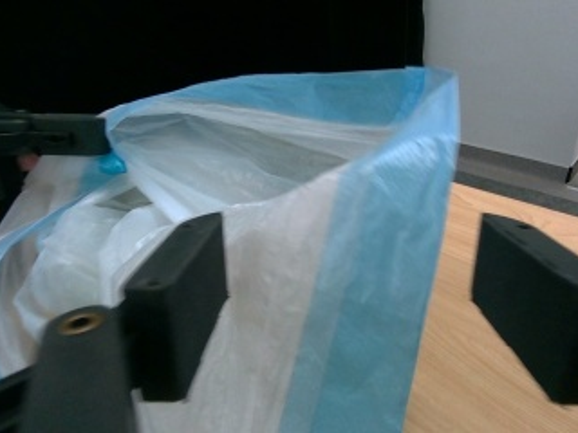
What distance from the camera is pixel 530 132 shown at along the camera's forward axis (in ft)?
5.409

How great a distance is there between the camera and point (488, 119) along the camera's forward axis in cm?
175.6

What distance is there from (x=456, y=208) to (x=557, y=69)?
136.8 centimetres

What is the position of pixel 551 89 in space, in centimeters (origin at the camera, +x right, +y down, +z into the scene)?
(106.6, -51.8, 151.5)

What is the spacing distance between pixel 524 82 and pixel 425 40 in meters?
0.487

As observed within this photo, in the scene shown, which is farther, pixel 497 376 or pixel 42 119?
pixel 497 376

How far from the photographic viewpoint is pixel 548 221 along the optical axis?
486 millimetres

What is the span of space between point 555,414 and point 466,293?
138 mm

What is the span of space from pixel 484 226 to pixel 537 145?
190.5 centimetres

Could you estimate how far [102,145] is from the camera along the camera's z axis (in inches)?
9.46

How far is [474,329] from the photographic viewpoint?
368mm

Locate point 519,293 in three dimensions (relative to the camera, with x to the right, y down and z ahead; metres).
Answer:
(0.049, 0.016, 0.081)

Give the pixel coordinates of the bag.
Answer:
(313, 224)

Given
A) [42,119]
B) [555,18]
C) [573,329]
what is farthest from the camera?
[555,18]

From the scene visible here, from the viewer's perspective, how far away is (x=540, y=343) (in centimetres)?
7.5

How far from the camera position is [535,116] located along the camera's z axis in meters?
1.603

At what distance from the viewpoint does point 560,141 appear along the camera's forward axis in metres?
1.576

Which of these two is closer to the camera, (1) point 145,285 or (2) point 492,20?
(1) point 145,285
